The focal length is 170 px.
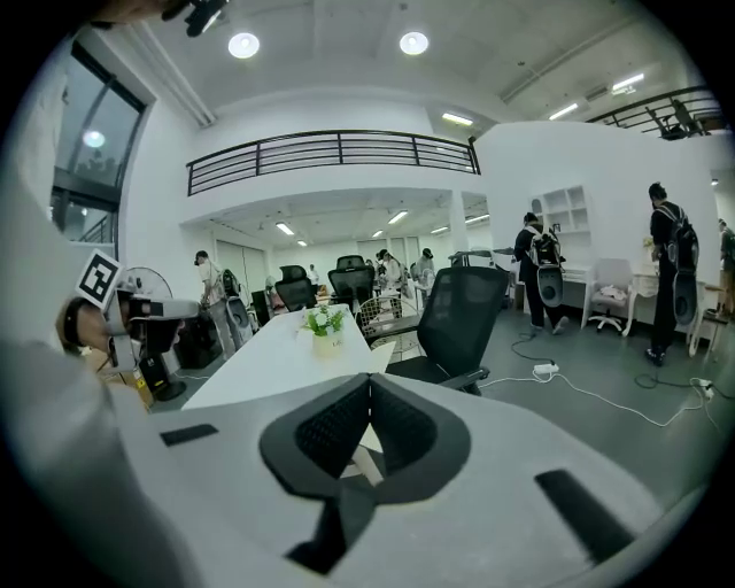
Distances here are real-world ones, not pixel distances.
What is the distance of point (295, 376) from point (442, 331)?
0.650 metres

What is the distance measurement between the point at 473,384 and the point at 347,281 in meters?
1.562

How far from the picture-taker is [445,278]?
87.1 centimetres

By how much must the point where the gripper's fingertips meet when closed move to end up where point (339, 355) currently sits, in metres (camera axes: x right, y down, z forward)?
(-0.102, 0.188, 0.478)

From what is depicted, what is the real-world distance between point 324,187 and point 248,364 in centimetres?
279.4

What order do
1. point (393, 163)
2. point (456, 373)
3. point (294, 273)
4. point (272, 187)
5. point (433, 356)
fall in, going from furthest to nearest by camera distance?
point (393, 163), point (272, 187), point (294, 273), point (433, 356), point (456, 373)

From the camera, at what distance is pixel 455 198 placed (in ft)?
9.663

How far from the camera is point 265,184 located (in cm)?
235.3

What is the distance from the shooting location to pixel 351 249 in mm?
6126

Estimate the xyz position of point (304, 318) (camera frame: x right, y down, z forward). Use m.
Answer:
(-0.233, 0.111, 0.590)

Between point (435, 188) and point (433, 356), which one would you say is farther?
point (435, 188)

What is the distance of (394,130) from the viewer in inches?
111.30

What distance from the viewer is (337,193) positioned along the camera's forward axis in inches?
107.10

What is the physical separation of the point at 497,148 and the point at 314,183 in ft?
11.510

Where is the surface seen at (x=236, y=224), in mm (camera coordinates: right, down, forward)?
(-3474, -1638, 3667)

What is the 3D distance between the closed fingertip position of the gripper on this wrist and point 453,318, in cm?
73.4

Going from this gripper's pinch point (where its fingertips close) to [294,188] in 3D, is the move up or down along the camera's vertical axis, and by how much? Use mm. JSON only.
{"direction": "up", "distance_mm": 1666}

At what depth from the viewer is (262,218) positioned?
3.698 meters

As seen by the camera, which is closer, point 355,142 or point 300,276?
point 300,276

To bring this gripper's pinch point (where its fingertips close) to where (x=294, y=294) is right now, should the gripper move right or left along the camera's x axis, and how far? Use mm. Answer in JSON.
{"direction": "left", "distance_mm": 735}

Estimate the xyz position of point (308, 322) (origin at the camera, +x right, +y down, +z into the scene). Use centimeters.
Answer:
(-21.8, 12.2, 58.3)

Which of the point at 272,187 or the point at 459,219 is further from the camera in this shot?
the point at 459,219

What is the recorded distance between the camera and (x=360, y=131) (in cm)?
260.8

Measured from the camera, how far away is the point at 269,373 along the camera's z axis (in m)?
0.498

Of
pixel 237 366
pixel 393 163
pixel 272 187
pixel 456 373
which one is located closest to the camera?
pixel 237 366

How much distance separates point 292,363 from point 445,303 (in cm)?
72.5

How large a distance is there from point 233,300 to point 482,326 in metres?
2.820
